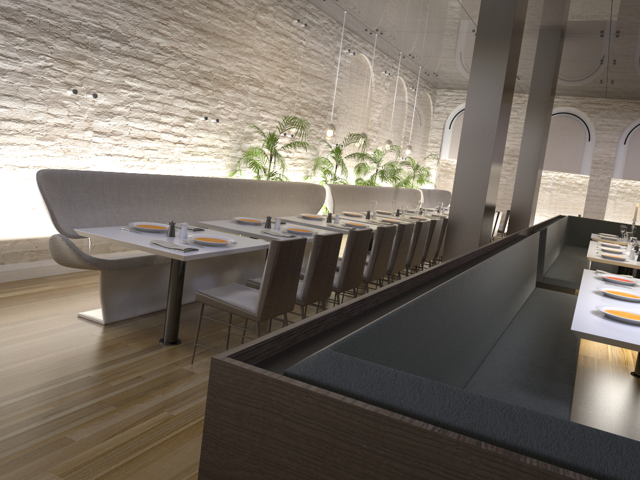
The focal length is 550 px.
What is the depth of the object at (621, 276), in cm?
467.4
